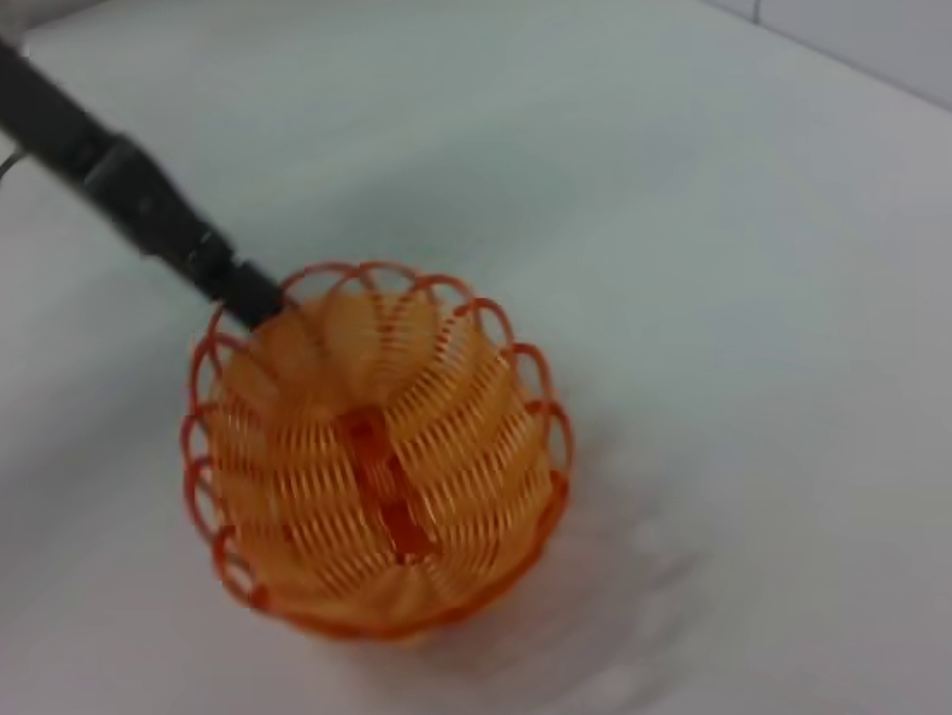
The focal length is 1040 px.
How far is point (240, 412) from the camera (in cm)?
36.6
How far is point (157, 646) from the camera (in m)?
0.339
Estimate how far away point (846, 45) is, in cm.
51.5
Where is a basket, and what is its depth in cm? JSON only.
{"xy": [377, 441], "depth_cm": 36.6}
